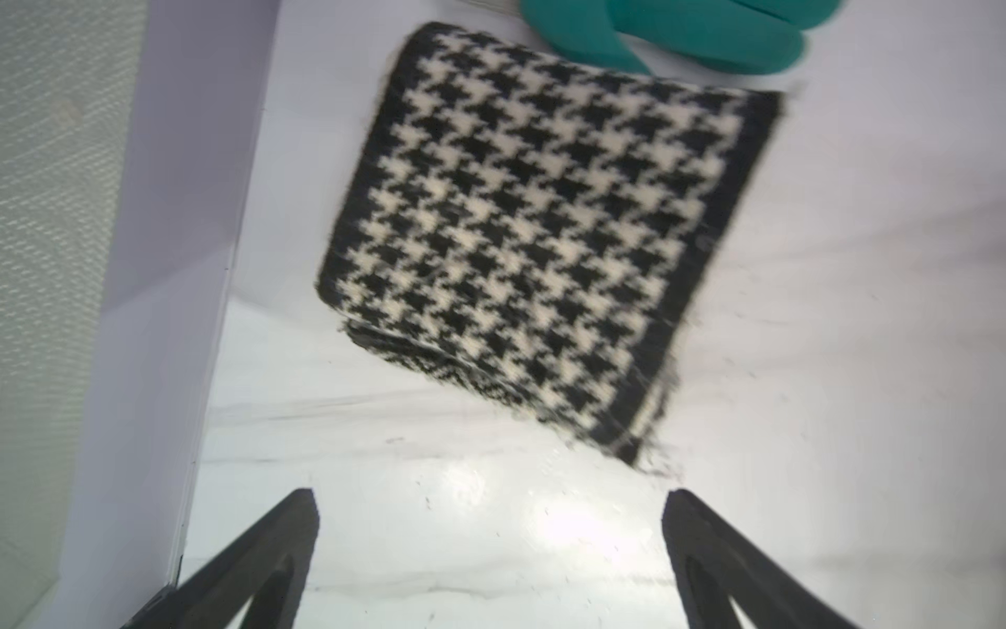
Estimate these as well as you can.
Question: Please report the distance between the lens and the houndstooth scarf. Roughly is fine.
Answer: 7 in.

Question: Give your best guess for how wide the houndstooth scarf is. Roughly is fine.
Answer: 8 in.

